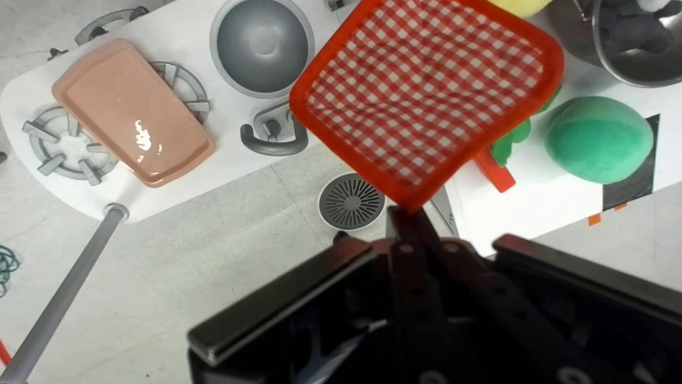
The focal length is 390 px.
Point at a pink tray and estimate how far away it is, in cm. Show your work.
Pixel: (125, 104)
Edge pixels: (102, 144), (168, 86)
Size in pixels = √((168 − 102)² + (144 − 86)²) = 88 px
Physical size ≈ 14.7 cm
Depth = focal length × physical size ÷ size in pixels = 390 × 14.7 ÷ 88 = 65.1 cm
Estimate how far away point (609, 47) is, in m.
0.265
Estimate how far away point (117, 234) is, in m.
1.299
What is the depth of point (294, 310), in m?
0.097
